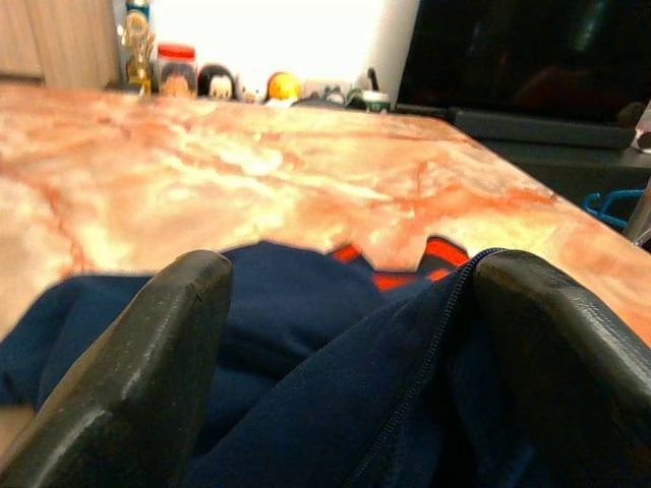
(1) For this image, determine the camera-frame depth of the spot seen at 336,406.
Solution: Roughly 97 millimetres from the viewpoint.
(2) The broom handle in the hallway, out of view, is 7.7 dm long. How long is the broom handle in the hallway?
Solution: 7.7 dm
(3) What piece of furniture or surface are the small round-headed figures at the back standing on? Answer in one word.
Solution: Table
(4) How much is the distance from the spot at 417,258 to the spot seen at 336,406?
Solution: It's about 271 millimetres.
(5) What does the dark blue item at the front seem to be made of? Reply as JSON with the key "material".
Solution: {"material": "fabric"}
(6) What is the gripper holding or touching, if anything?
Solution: Dark blue fabric
